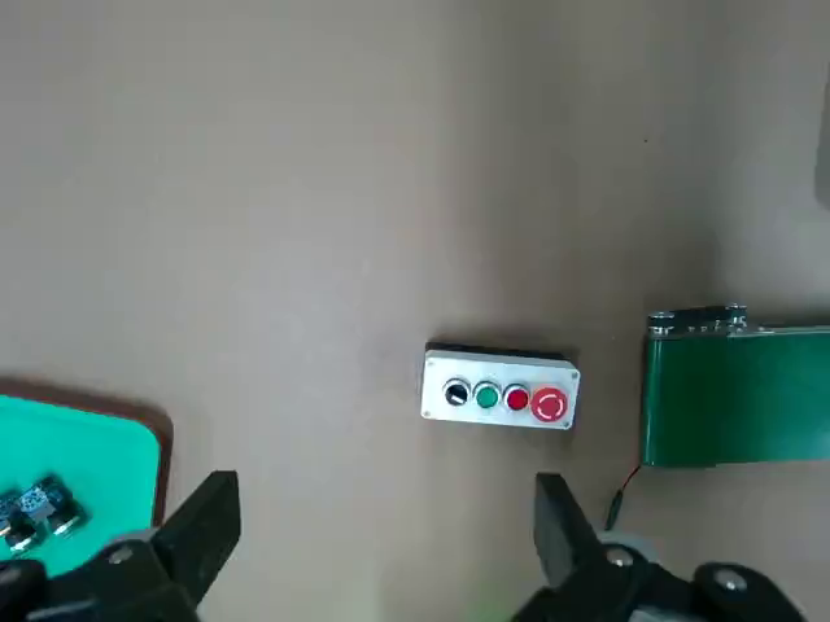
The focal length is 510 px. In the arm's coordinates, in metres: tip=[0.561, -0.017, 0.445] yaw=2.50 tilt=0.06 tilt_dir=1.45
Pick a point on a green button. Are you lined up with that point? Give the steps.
Green button: pixel (488, 395)
Going straight down, the gripper lands at: (405, 293)
Gap right in the image ≈ 0.089 m
Gap up in the image ≈ -0.102 m
Image right, in the arm's axes = (cos(yaw), sin(yaw)) = (cos(2.50), sin(2.50)) = (-0.801, 0.598)
Image up, in the arm's axes = (-sin(yaw), cos(yaw)) = (-0.598, -0.801)
Move = gap right · image right + gap up · image up = 0.089 · (-0.801, 0.598) + (-0.102) · (-0.598, -0.801) = (-0.010, 0.135) m
Target = tip + move = (0.561, -0.017) + (-0.010, 0.135) = (0.551, 0.118) m
Length of the move = √((-0.010)² + 0.135²) = 0.135 m
Lined up (within 0.02 m)? 0.135 ≥ 0.02, so no
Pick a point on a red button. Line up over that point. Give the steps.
Red button: pixel (549, 404)
Going straight down, the gripper lands at: (405, 293)
Gap right in the image ≈ 0.153 m
Gap up in the image ≈ -0.109 m
Image right, in the arm's axes = (cos(yaw), sin(yaw)) = (cos(2.50), sin(2.50)) = (-0.801, 0.598)
Image up, in the arm's axes = (-sin(yaw), cos(yaw)) = (-0.598, -0.801)
Move = gap right · image right + gap up · image up = 0.153 · (-0.801, 0.598) + (-0.109) · (-0.598, -0.801) = (-0.057, 0.179) m
Target = tip + move = (0.561, -0.017) + (-0.057, 0.179) = (0.504, 0.162) m
Length of the move = √((-0.057)² + 0.179²) = 0.188 m
Lined up before moving (within 0.02 m)? 0.188 ≥ 0.02, so no
